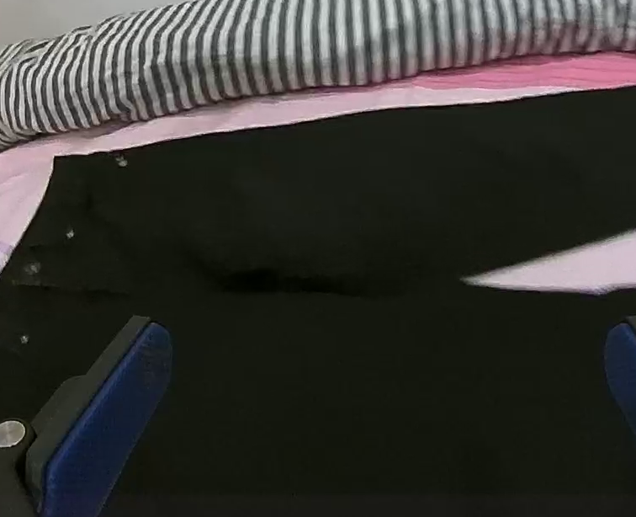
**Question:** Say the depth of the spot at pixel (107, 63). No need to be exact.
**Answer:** 528 millimetres

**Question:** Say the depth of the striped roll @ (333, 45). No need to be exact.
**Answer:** 493 millimetres

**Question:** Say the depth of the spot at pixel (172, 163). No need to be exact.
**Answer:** 491 millimetres

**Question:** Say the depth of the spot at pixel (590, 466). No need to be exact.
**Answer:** 228 millimetres

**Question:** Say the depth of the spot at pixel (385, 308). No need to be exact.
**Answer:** 330 millimetres

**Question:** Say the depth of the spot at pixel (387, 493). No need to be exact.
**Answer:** 252 millimetres

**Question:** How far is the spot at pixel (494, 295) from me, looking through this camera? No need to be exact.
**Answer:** 316 millimetres

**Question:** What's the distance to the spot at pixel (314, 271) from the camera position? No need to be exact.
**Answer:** 354 millimetres

